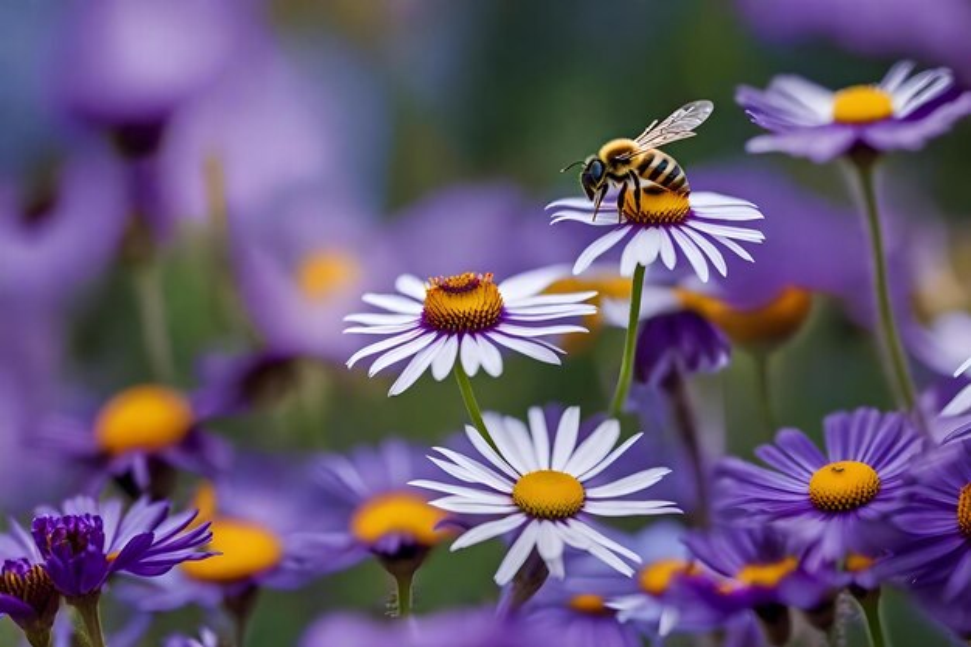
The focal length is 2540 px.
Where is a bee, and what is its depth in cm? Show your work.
Position in the image: (642, 159)
Endpoints: (587, 196), (714, 107)
Apparent size = √((714 − 587)² + (196 − 107)²) = 155 px
Real size ≈ 2.0 cm
Distance from the camera = focal length × real size / apparent size = 2540 × 2.0 / 155 = 32.8 cm
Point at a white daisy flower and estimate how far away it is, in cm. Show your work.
Position in the image: (543, 491)
Endpoints: (413, 481), (677, 509)
Apparent size = √((677 − 413)² + (509 − 481)²) = 265 px
Real size ≈ 3.1 cm
Distance from the camera = focal length × real size / apparent size = 2540 × 3.1 / 265 = 29.7 cm
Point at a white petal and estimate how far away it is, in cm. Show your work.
Position in the image: (463, 492)
Endpoints: (408, 481), (511, 501)
Apparent size = √((511 − 408)² + (501 − 481)²) = 105 px
Real size ≈ 1.2 cm
Distance from the camera = focal length × real size / apparent size = 2540 × 1.2 / 105 = 29.0 cm
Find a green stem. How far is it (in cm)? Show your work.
Position in the image: (883, 286)
Endpoints: (861, 152), (923, 429)
Apparent size = √((923 − 861)² + (429 − 152)²) = 284 px
Real size ≈ 3.6 cm
Distance from the camera = focal length × real size / apparent size = 2540 × 3.6 / 284 = 32.2 cm
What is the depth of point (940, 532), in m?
0.29
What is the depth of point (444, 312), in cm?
30.7
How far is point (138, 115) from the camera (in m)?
0.51
